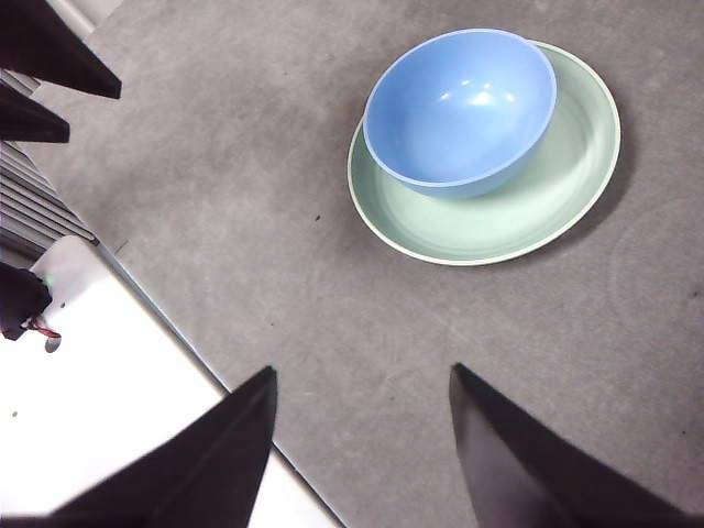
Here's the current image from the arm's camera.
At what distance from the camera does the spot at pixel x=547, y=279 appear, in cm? 34.1 centimetres.
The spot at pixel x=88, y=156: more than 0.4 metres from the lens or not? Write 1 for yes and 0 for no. 1
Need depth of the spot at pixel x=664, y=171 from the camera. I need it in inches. 13.5 inches.
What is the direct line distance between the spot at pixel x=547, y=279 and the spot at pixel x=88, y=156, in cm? 50.9 centimetres.
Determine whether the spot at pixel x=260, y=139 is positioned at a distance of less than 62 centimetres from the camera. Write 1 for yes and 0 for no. 1
